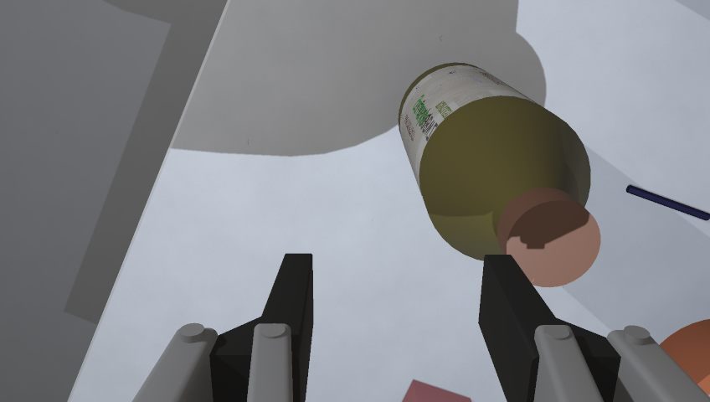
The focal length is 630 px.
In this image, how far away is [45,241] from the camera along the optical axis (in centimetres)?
125.1

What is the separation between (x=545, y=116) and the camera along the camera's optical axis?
0.796ft

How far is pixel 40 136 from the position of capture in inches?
46.53

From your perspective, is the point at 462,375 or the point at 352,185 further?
the point at 462,375

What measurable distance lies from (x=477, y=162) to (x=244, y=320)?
0.828 feet

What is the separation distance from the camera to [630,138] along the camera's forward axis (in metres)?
0.392

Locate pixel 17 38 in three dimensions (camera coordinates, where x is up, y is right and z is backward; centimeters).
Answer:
(29.2, -60.6, -112.2)

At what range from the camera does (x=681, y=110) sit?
38.6 cm

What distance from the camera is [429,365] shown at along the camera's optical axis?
444mm

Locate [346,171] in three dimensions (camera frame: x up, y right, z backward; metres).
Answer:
(0.019, -0.006, -0.397)

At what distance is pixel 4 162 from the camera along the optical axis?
1.197 metres

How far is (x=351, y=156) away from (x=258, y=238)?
83 mm

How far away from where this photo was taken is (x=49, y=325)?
1.313 metres

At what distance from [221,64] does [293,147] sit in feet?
0.217

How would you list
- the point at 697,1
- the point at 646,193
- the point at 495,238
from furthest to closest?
the point at 646,193 → the point at 697,1 → the point at 495,238

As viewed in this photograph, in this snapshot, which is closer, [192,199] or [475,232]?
[475,232]

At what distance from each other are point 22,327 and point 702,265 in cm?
131.1
